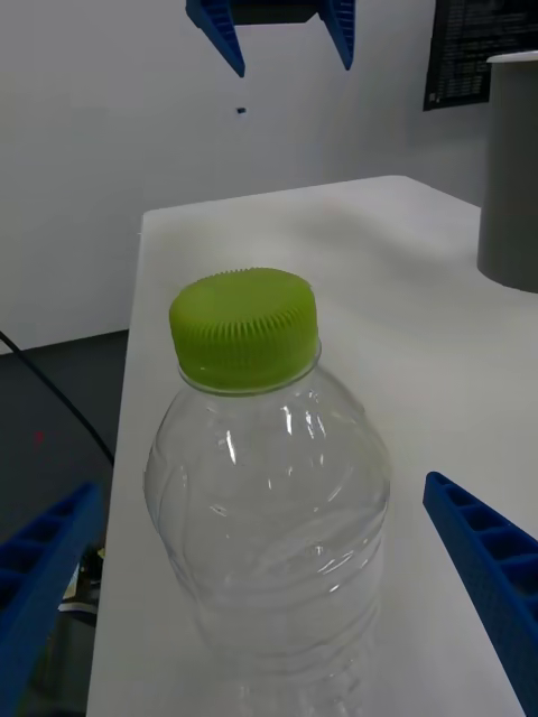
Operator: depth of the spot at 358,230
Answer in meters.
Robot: Roughly 0.73 metres.
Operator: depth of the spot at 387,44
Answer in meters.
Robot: Roughly 1.65 metres.
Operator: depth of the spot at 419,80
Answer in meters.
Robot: Roughly 1.74 metres.
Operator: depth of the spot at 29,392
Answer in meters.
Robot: Roughly 1.70 metres.
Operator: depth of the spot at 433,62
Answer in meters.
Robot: Roughly 1.39 metres.
